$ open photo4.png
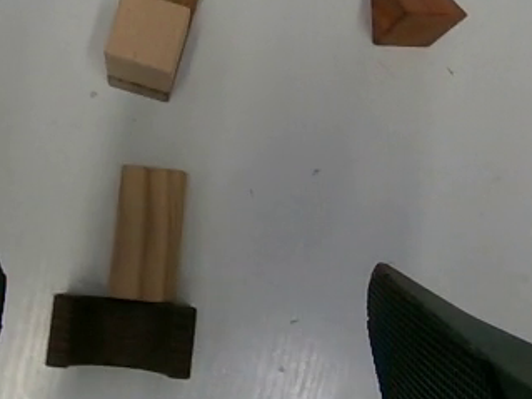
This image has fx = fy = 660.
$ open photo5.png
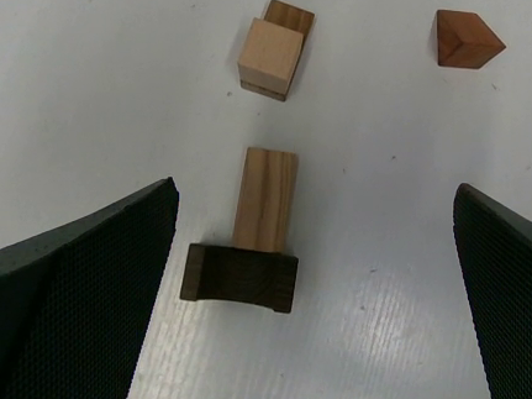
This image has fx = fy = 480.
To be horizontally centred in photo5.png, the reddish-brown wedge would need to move left.
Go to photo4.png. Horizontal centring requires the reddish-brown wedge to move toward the left.
